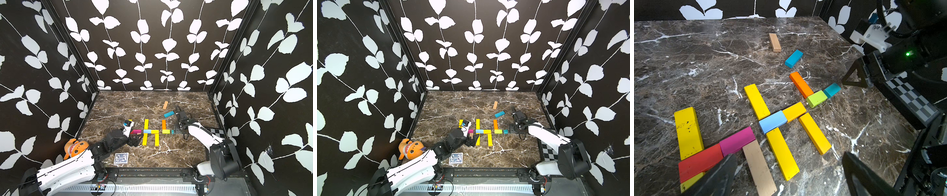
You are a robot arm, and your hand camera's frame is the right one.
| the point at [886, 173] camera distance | 26.4 cm |
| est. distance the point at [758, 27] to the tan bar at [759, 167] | 48.8 cm |
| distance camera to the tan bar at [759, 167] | 19.9 cm |
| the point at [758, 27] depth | 47.2 cm |
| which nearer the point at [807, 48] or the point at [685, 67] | The point at [685, 67] |
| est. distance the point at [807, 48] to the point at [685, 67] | 42.1 cm |
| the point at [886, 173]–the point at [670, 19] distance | 79.6 cm |
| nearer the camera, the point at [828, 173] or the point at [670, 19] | The point at [828, 173] |
